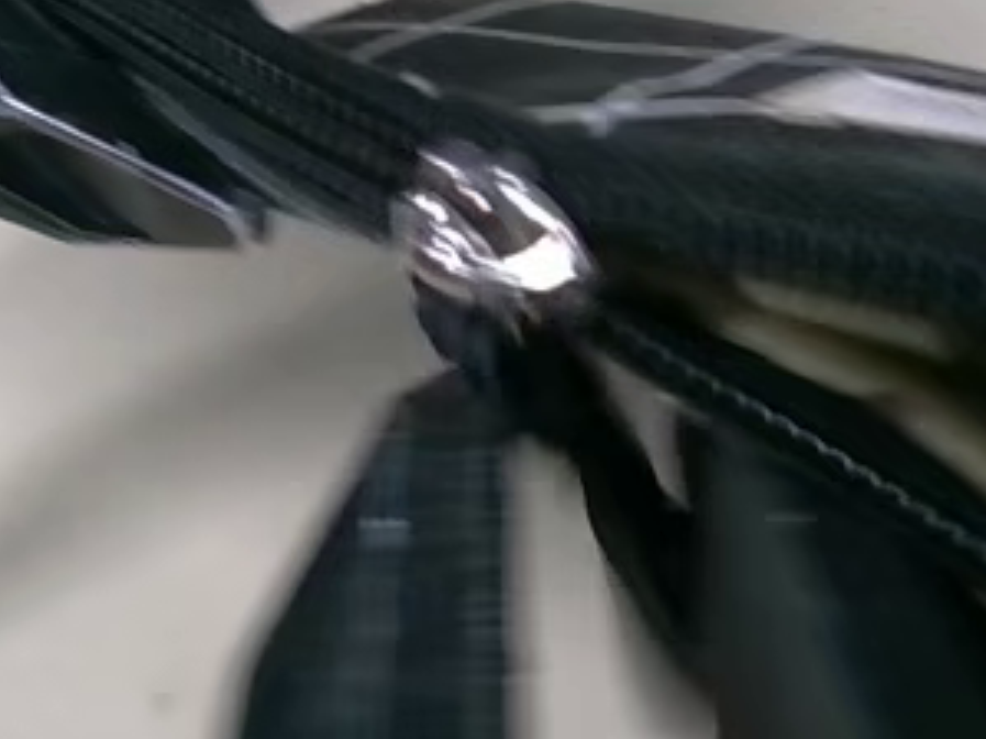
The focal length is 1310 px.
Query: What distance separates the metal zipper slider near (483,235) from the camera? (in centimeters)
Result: Estimated at 8.1cm.
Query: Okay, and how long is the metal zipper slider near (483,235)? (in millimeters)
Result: Roughly 14mm.
